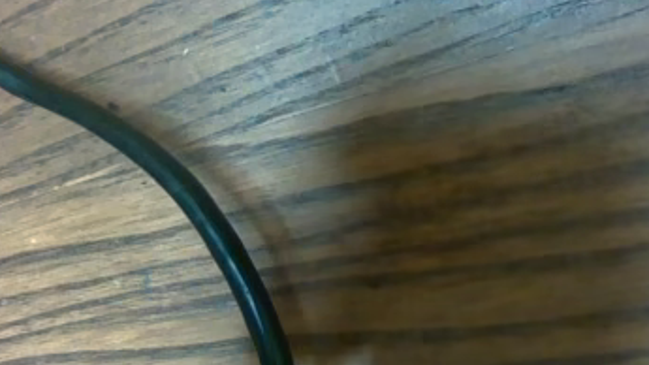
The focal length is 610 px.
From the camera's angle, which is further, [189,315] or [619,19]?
[189,315]

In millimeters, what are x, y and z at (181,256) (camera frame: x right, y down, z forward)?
(-26, 14, 111)

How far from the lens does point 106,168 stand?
0.112 m

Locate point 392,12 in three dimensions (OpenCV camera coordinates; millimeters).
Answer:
(10, -26, 98)

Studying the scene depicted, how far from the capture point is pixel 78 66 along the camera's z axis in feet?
0.364

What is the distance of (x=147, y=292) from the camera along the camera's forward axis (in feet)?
0.372

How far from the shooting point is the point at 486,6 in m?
0.095

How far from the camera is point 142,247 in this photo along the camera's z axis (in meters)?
0.112

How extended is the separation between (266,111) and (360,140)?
0.017 metres

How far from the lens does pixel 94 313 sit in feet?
0.382

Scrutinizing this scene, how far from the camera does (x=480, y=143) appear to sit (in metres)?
0.097

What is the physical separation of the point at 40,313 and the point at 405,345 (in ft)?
0.240

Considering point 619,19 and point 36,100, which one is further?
point 36,100

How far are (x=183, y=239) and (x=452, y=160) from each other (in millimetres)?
50

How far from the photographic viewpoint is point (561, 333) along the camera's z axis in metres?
0.098

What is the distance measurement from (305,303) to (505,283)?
3.4 centimetres

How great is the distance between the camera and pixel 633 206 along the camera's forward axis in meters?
0.093

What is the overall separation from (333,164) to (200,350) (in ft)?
0.144

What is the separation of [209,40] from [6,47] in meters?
0.041

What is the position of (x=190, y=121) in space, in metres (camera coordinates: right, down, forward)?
(-0.024, -0.011, 0.107)
